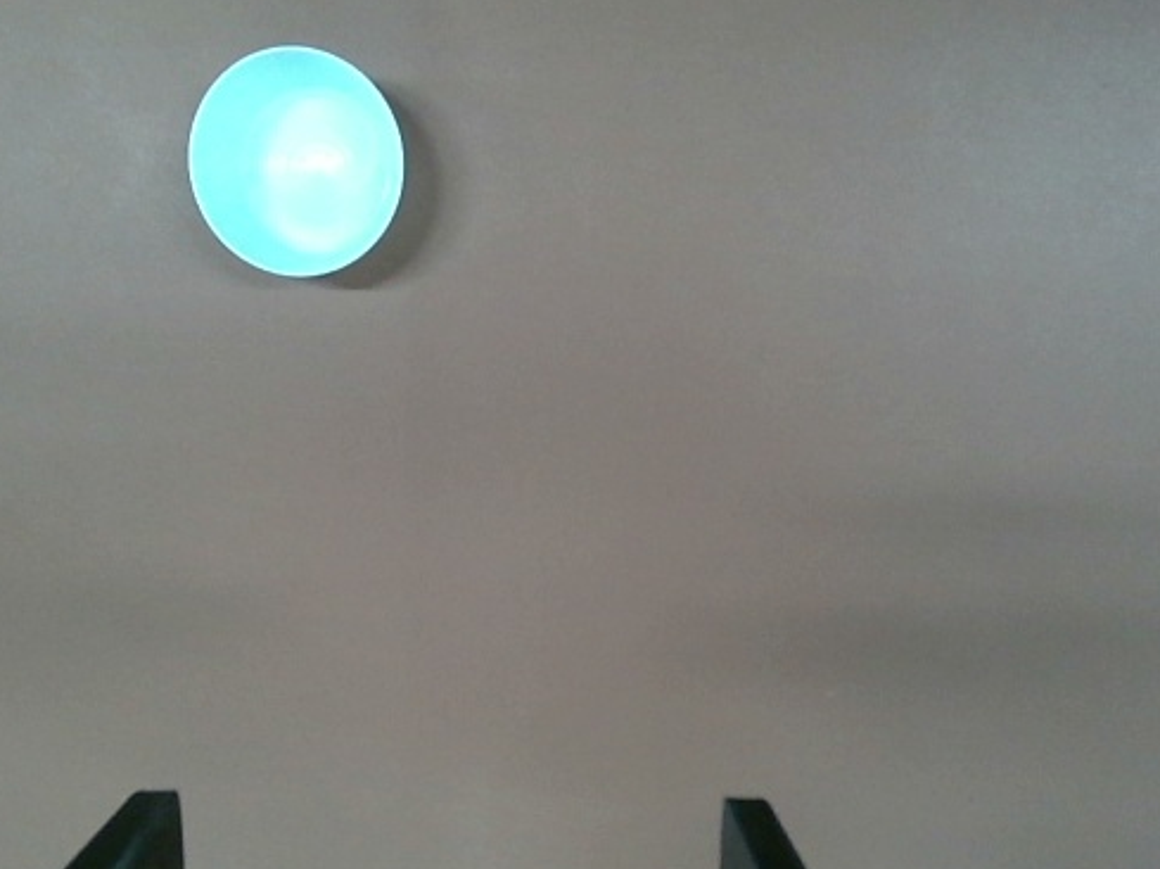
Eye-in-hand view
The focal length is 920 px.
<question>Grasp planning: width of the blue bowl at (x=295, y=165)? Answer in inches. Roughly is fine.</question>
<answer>5 in</answer>
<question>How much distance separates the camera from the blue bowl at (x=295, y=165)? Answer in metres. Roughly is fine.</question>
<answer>0.54 m</answer>
